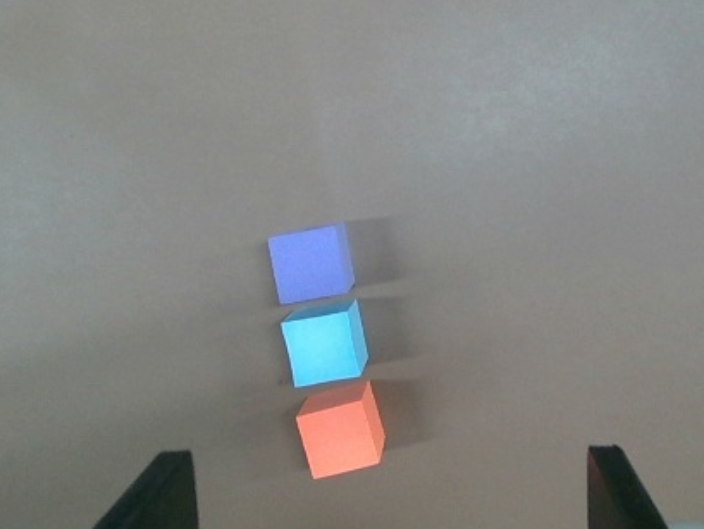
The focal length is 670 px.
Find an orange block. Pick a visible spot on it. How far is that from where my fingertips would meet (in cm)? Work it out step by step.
Where the fingertips would meet: at (392, 459), depth ≈ 16.4 cm
Orange block: at (341, 429), depth ≈ 59.3 cm
Forward = object depth - fingertip depth = 59.3 - 16.4 = 42.9 cm
Right of the fingertips ≈ -7.4 cm
Down from the fingertips ≈ 13.1 cm
Total distance = √(forward² + right² + down²) = √(42.9² + (-7.4)² + 13.1²) = 45.5 cm
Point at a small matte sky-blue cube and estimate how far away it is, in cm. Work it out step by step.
Pixel: (326, 343)
Edges: (318, 307), (332, 379)
Span in the image = √((332 - 318)² + (379 - 307)²) = 73 px
True span ≈ 6.5 cm
Depth = focal length × true span / span in the image = 670 × 6.5 / 73 = 59.7 cm
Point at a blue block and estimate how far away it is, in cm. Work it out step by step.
Pixel: (312, 261)
Edges: (274, 270), (351, 256)
Span in the image = √((351 - 274)² + (270 - 256)²) = 78 px
True span ≈ 6.7 cm
Depth = focal length × true span / span in the image = 670 × 6.7 / 78 = 57.6 cm
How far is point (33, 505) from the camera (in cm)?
66.4
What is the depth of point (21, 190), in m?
0.63
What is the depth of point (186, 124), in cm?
62.8
